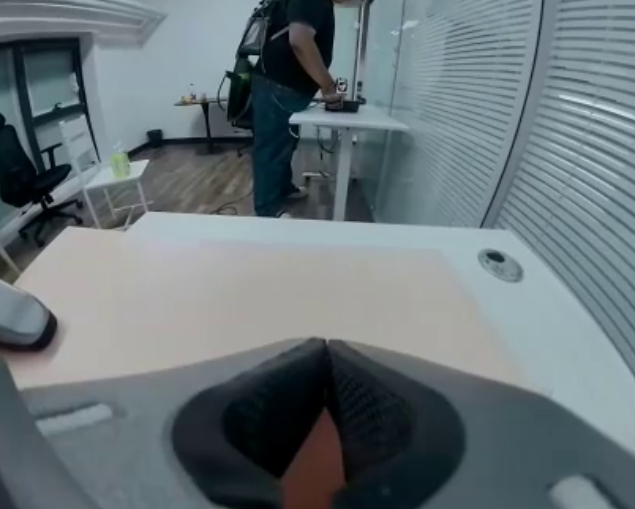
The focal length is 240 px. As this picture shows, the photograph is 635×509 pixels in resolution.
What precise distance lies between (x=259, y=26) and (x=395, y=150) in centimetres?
109.4

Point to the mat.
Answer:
(232, 294)

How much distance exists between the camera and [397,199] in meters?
1.326

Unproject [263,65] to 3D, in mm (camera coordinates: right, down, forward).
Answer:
(-320, -1048, 1074)

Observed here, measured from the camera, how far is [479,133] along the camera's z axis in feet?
1.901

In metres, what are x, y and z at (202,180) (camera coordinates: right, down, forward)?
(-1.244, -0.765, 2.350)

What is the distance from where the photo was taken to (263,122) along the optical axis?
1.309 m

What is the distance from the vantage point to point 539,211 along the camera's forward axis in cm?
40.6

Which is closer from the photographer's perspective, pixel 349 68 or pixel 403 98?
pixel 403 98

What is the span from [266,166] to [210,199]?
0.816 meters

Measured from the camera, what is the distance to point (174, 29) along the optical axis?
2302 mm

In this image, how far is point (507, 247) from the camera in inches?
11.95

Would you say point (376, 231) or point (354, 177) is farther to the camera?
point (354, 177)

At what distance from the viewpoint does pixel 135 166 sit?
1438 millimetres

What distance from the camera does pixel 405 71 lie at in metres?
1.073

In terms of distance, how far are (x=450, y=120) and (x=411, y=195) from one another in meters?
0.448

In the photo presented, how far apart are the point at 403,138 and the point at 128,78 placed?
4106 mm
